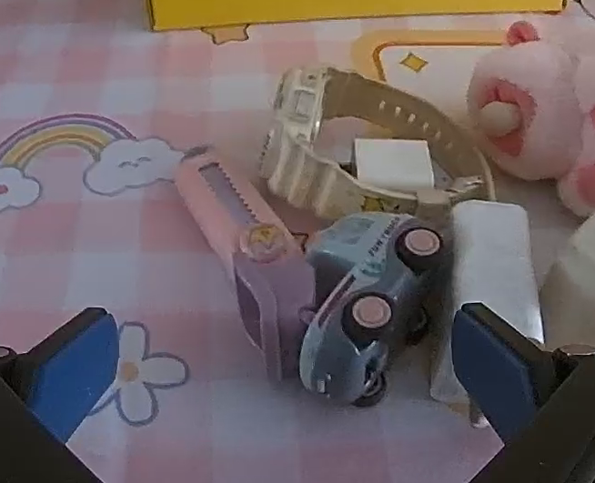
Report the depth value at point (442, 49).
A: 470 millimeters
B: 669 millimeters
C: 953 millimeters
D: 330 millimeters
D
What's the z-distance of point (220, 141) from the camera?
A: 534 millimeters
B: 281 millimeters
B
So how far is point (252, 391) from point (442, 49)?
A: 33 millimeters
B: 206 millimeters
C: 61 millimeters
D: 112 millimeters
B
I'm wondering how far point (220, 141) is from point (251, 149). In millimeters, please.
14 millimeters
please estimate depth for point (65, 469)
A: 136 millimeters
B: 71 millimeters
B
